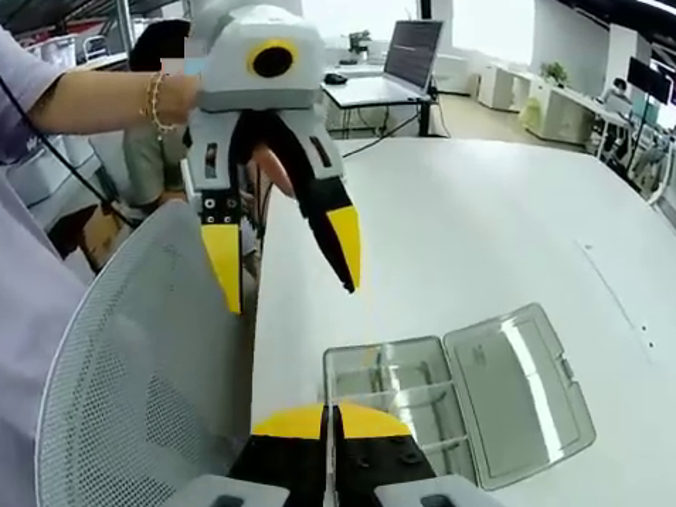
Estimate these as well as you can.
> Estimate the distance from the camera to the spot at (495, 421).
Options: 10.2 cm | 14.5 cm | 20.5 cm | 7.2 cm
20.5 cm
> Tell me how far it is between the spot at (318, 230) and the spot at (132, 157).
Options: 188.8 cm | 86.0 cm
86.0 cm
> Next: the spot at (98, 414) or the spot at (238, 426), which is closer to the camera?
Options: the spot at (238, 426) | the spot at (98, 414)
the spot at (98, 414)
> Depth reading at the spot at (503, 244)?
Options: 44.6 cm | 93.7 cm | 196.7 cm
44.6 cm
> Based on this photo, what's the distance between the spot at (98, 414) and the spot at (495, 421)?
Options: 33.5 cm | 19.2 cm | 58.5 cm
33.5 cm
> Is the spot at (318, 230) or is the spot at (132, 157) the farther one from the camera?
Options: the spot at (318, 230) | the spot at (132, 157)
the spot at (132, 157)
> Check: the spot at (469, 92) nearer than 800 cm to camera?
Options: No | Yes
Yes
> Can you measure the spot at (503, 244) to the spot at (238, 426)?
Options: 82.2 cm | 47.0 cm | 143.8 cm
47.0 cm
